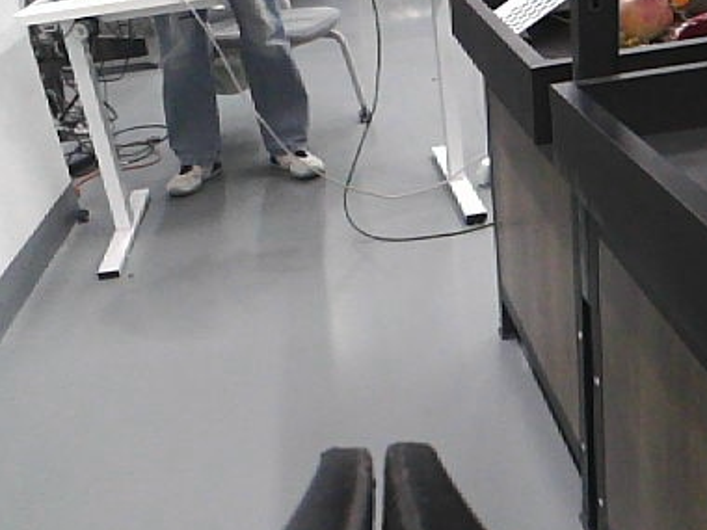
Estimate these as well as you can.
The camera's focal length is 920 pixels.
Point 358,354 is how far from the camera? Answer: around 2.06 m
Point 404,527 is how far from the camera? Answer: around 0.09 m
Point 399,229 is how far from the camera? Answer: around 2.68 m
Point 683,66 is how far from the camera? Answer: around 1.05 m
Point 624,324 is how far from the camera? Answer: around 1.05 m
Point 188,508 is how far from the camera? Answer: around 1.64 m
